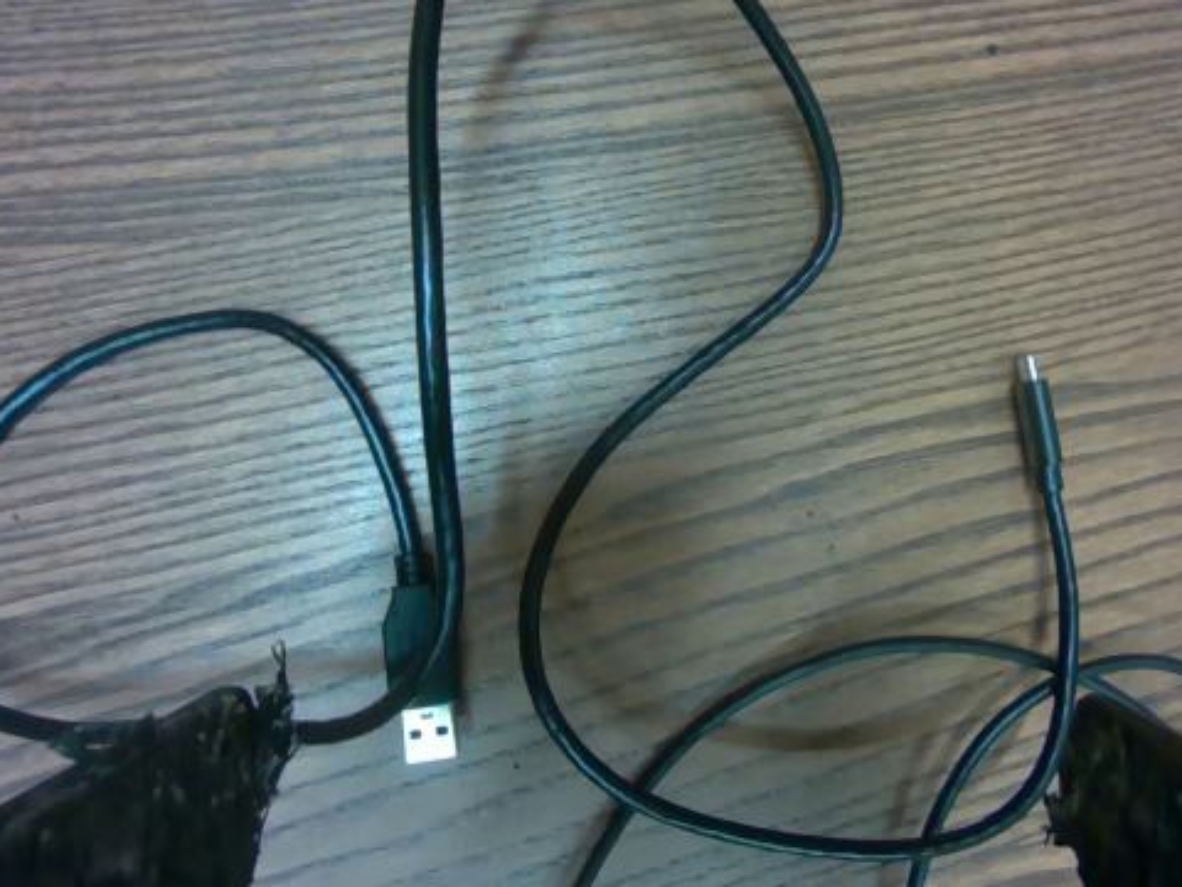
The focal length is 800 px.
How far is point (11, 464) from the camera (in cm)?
18.1
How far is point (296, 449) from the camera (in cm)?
19.0
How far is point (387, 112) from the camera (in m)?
0.192
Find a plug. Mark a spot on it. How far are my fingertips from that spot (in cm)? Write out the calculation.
Where the fingertips would meet: at (675, 733), depth: about 9.5 cm
Plug: at (429, 728), depth: about 18.5 cm
Ahead = object depth - fingertip depth = 18.5 - 9.5 = 9.0 cm
Right of the fingertips: about -5.7 cm
Down from the fingertips: about 3.2 cm
Straight-line distance = sqrt(ahead^2 + right^2 + down^2) = sqrt(9.0^2 + (-5.7)^2 + 3.2^2) = 11.1 cm
